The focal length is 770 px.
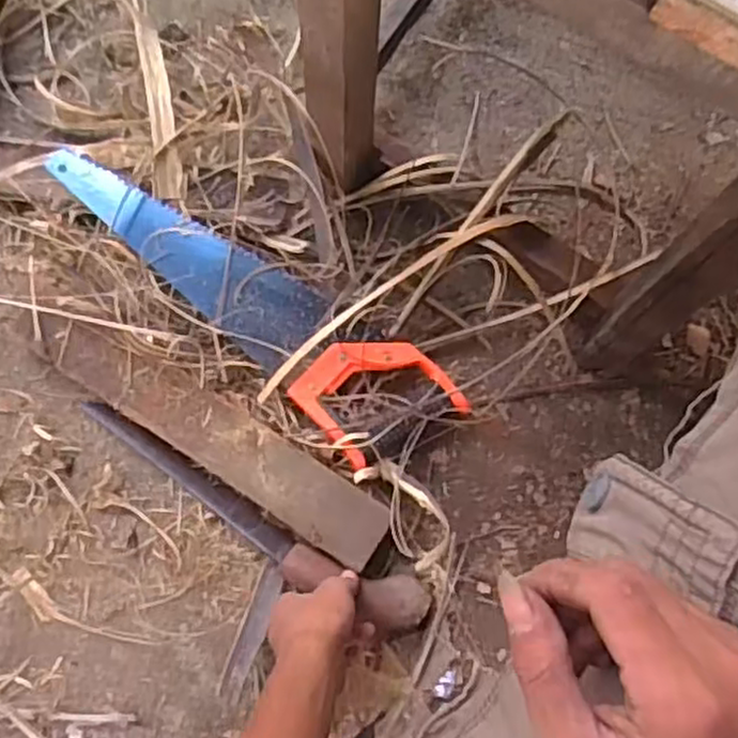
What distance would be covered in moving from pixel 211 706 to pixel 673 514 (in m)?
0.50

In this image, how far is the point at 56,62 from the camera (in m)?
0.81

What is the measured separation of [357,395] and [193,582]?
0.22 meters

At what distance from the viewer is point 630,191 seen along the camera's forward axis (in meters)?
0.81

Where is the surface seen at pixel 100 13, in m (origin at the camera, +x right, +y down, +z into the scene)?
(-0.295, -0.390, 0.848)

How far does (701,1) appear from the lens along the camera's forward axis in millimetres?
352

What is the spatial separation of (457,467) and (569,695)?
460 mm

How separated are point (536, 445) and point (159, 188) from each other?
430 mm

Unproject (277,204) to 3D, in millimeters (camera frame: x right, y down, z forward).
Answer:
(-89, -160, 752)

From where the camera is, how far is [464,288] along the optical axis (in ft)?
2.52

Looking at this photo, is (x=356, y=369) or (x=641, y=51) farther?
(x=356, y=369)

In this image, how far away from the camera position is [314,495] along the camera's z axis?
67.5 centimetres

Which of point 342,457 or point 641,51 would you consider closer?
point 641,51

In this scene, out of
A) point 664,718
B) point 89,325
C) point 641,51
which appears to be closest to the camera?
point 664,718

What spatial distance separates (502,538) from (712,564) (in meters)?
0.43

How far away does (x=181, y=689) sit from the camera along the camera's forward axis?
67.5cm

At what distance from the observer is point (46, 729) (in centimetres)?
65.6

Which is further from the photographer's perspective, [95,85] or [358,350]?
[95,85]

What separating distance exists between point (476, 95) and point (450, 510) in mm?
445

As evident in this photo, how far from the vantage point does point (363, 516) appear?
0.67 m

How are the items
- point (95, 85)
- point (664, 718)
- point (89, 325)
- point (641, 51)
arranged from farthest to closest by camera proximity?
1. point (95, 85)
2. point (89, 325)
3. point (641, 51)
4. point (664, 718)

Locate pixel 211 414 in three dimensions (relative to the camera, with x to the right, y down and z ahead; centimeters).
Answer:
(-14.1, 4.1, 68.9)

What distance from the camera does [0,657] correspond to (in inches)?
26.49
